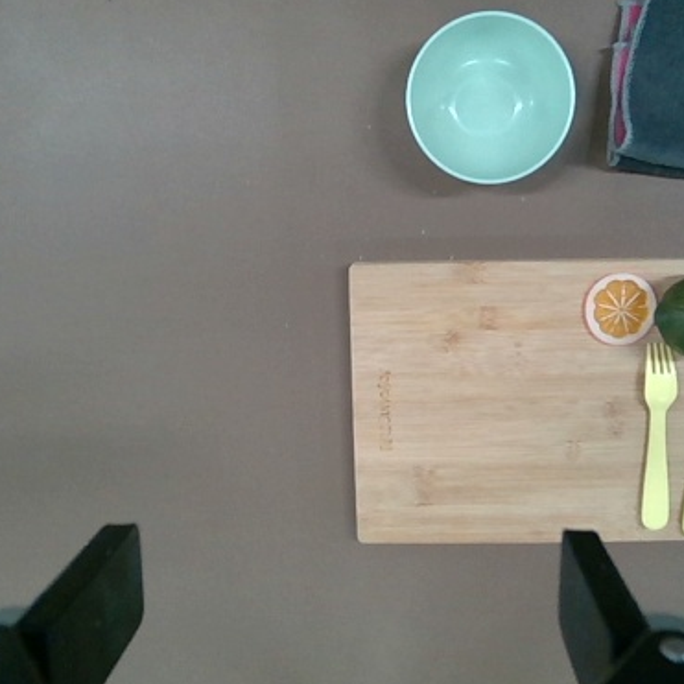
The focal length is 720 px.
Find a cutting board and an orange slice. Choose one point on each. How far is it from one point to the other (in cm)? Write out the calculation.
Cutting board: at (500, 421), depth ≈ 58.4 cm
Orange slice: at (618, 303), depth ≈ 56.2 cm
Difference across the image ≈ 13.2 cm
Depth difference = 58.4 - 56.2 = 2.2 cm
Distance = √(difference across the image² + depth difference²) = √(13.2² + 2.2²) = 13.4 cm
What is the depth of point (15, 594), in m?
0.634
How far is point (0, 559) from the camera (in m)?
0.629
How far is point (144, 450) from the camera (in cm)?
61.0
